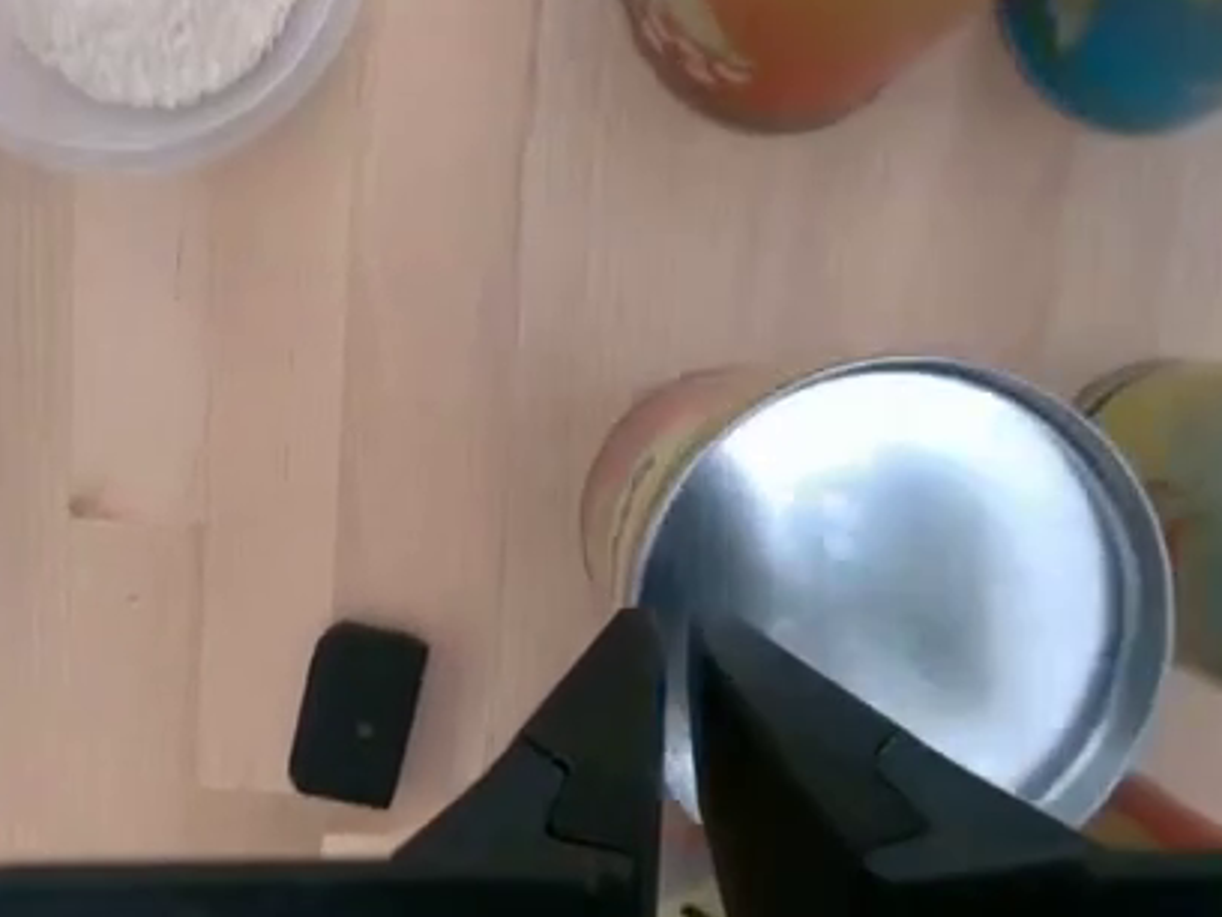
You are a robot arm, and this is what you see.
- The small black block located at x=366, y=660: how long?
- 60 mm.
